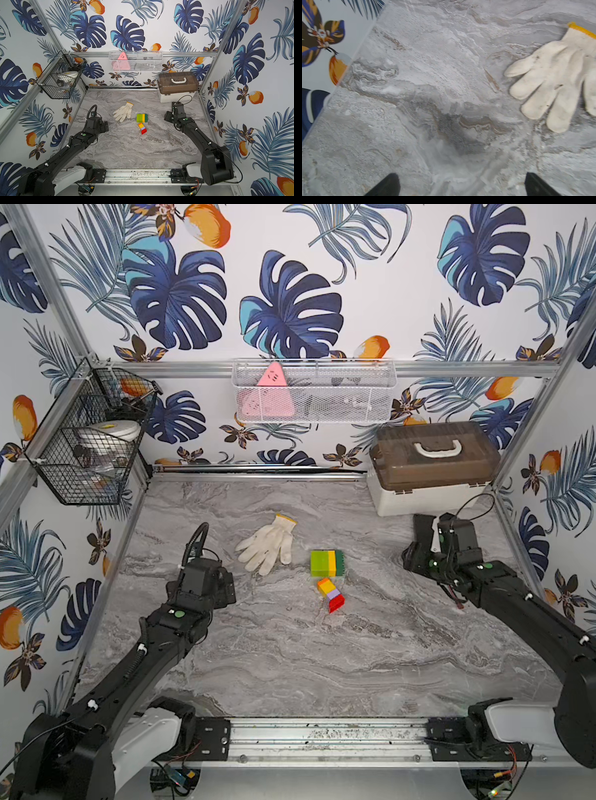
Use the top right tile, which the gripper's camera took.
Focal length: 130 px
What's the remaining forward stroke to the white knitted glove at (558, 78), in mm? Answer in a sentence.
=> To be level with the white knitted glove at (558, 78), the gripper must still advance 166 mm.
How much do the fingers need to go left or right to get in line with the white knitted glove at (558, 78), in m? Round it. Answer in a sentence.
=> With respect to the gripper tips, the lateral displacement of the white knitted glove at (558, 78) is 0.17 m to the right.
